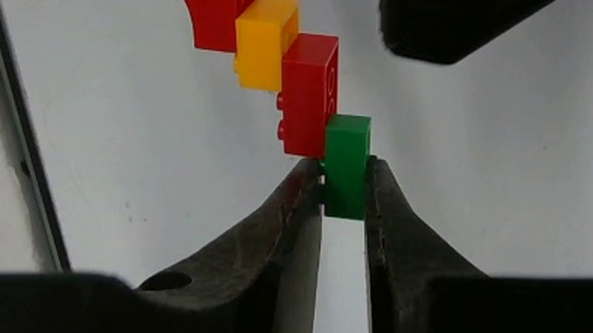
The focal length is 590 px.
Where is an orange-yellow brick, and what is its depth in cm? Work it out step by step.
Pixel: (267, 27)
Edge pixels: (236, 41), (289, 45)
Size in the image = √((289 − 236)² + (45 − 41)²) = 53 px
Physical size ≈ 1.1 cm
Depth = focal length × physical size / size in the image = 590 × 1.1 / 53 = 12.2 cm
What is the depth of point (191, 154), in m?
0.278
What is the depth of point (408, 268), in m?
0.081
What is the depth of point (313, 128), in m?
0.133
